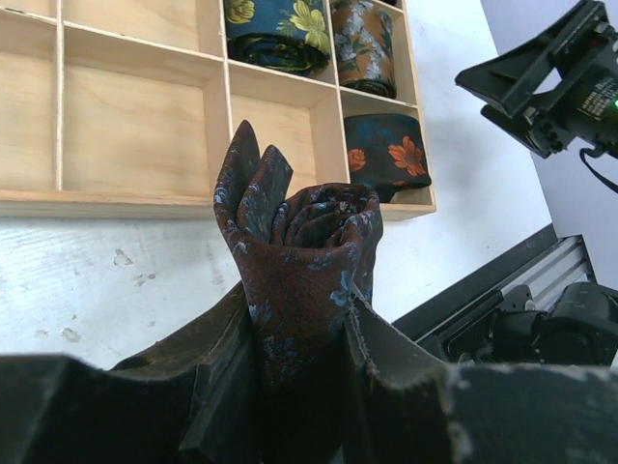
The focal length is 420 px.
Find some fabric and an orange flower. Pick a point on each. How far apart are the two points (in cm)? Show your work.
Fabric: at (276, 28), depth ≈ 32.5 cm
Orange flower: at (407, 155), depth ≈ 39.0 cm
Offset in the image plane ≈ 14.5 cm
Depth offset = 39.0 − 32.5 = 6.5 cm
Total distance = √(offset in the image plane² + depth offset²) = √(14.5² + 6.5²) = 15.9 cm
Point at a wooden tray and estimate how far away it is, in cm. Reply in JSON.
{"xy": [83, 99], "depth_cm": 30.2}
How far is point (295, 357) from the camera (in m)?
0.104
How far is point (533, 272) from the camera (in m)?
0.617
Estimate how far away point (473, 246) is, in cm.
54.1
